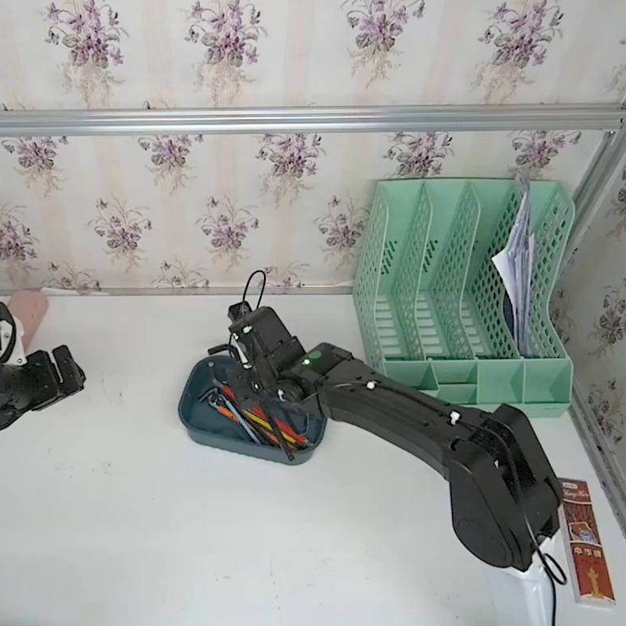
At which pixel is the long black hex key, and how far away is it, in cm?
(237, 413), 101.6 cm
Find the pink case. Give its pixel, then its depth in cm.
(28, 304), 117.7 cm
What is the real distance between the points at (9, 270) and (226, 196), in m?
0.487
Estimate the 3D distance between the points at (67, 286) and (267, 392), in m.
0.703
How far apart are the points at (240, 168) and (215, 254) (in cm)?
20.0
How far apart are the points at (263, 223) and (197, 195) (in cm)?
14.2
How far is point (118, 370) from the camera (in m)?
1.102
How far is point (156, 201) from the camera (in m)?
1.110
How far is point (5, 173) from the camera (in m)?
1.056
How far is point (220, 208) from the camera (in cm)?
112.8
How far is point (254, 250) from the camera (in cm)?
121.1
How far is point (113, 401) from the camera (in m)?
1.062
